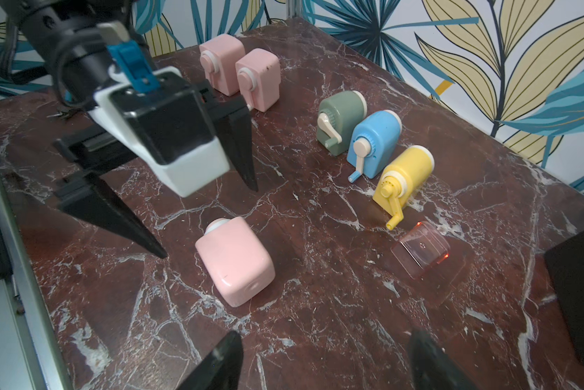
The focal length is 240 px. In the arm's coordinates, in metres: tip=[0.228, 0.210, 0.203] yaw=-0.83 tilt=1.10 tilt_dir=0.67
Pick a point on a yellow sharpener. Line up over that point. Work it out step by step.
Yellow sharpener: at (408, 171)
Where the gripper would land: (301, 372)
Offset right in the image ~ 0.121 m
Offset up in the image ~ 0.199 m
Image right, in the arm's axes = (cos(yaw), sin(yaw)) = (cos(-0.83), sin(-0.83)) = (0.675, -0.738)
Image up, in the arm's axes = (-sin(yaw), cos(yaw)) = (0.738, 0.675)
Move = offset right * image right + offset up * image up = 0.121 * (0.675, -0.738) + 0.199 * (0.738, 0.675) = (0.229, 0.045) m
Target = tip + move = (0.228, 0.210) + (0.229, 0.045) = (0.457, 0.255) m
Distance to move = sqrt(0.229**2 + 0.045**2) = 0.233 m
Lined up before the move (within 0.02 m)? 0.233 >= 0.02, so no
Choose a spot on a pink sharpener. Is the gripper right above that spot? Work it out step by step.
Pink sharpener: at (259, 71)
Where the gripper would land: (301, 372)
Offset right in the image ~ -0.100 m
Offset up in the image ~ 0.392 m
Image right, in the arm's axes = (cos(yaw), sin(yaw)) = (cos(-0.83), sin(-0.83)) = (0.675, -0.738)
Image up, in the arm's axes = (-sin(yaw), cos(yaw)) = (0.738, 0.675)
Move = offset right * image right + offset up * image up = -0.100 * (0.675, -0.738) + 0.392 * (0.738, 0.675) = (0.222, 0.338) m
Target = tip + move = (0.228, 0.210) + (0.222, 0.338) = (0.450, 0.548) m
Distance to move = sqrt(0.222**2 + 0.338**2) = 0.404 m
Lined up (within 0.02 m)? 0.404 >= 0.02, so no
